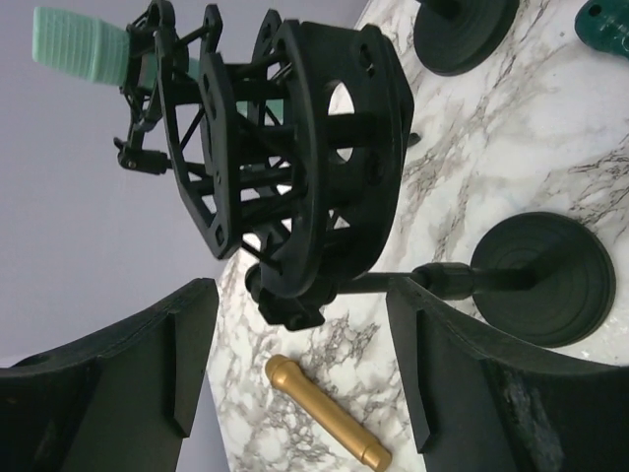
The photo places the spot at 127,262 at a depth of seventy-two centimetres.
In camera coordinates, the spot at 93,266 has a depth of sixty-nine centimetres.
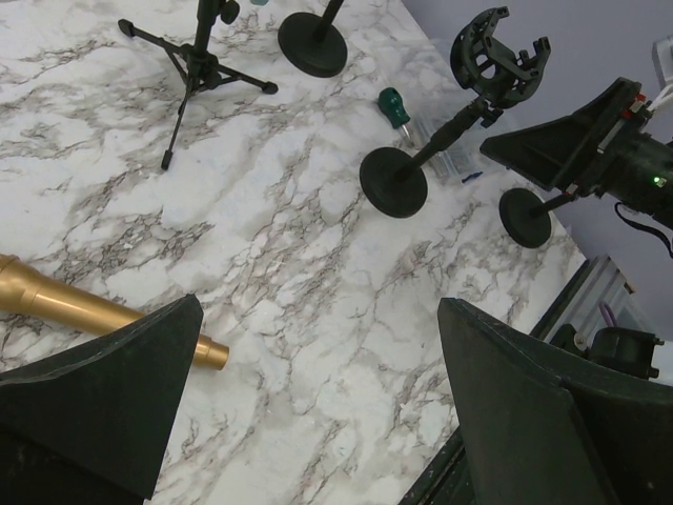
The photo places the spot at 226,164 at a depth of fifty centimetres.
In camera coordinates, the spot at 551,328 has a depth of sixty-six centimetres.
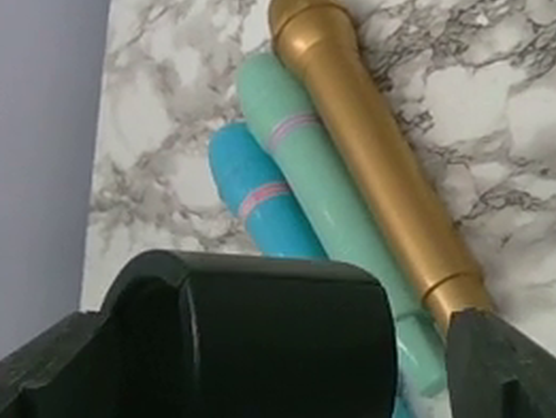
The photo places the spot at 182,99 at a depth of sixty-six centimetres.
In camera coordinates, the spot at 167,30 has a depth of seventy centimetres.
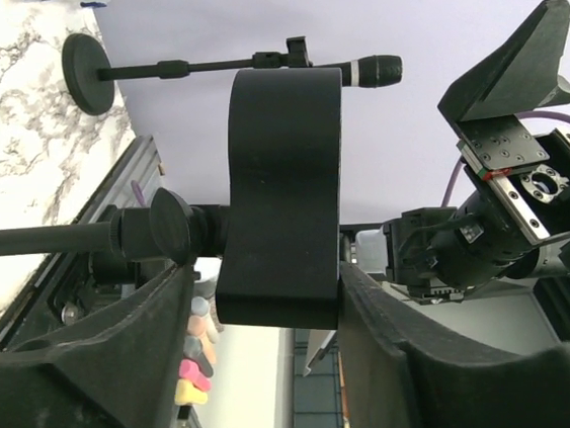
The photo places the spot at 422,293 at a depth of thirty-six centimetres.
In camera coordinates, the spot at 169,404 has a depth of eleven centimetres.
